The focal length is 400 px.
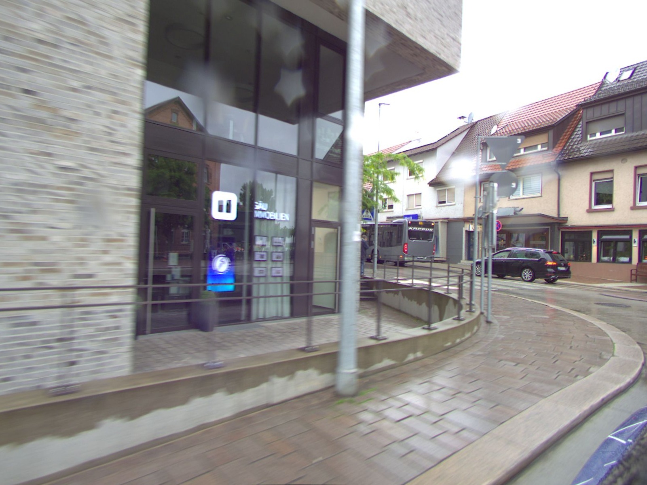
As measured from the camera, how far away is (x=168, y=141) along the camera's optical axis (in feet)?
25.6

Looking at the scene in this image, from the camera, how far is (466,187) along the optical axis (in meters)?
29.8

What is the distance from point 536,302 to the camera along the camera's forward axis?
10036 mm

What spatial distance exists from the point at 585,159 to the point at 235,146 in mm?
21551

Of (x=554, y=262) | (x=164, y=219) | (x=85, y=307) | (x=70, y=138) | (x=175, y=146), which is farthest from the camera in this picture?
(x=554, y=262)

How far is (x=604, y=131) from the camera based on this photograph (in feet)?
75.0

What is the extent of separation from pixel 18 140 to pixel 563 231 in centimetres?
2589

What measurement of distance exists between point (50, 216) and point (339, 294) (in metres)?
8.38

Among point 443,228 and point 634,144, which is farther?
point 443,228

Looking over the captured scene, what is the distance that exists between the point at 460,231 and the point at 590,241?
7826 millimetres

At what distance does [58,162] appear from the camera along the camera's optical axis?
12.7 ft

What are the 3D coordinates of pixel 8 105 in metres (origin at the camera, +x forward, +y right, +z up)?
(3.60, -2.97, 1.25)

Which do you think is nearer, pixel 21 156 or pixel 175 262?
pixel 21 156

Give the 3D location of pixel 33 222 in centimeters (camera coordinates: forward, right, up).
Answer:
(375, -283, 19)

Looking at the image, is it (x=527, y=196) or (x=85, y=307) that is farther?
(x=527, y=196)

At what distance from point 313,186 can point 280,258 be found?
2719mm

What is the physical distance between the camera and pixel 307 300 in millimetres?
10557

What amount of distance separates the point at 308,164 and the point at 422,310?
4955 mm

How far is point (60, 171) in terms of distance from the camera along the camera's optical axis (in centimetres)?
391

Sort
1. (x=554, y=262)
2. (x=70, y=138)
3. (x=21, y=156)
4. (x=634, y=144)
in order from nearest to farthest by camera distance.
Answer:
1. (x=21, y=156)
2. (x=70, y=138)
3. (x=554, y=262)
4. (x=634, y=144)

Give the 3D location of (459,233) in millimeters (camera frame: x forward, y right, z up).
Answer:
(30117, 9970, 668)

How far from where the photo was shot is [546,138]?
2531 centimetres

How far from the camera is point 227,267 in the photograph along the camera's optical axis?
918 cm
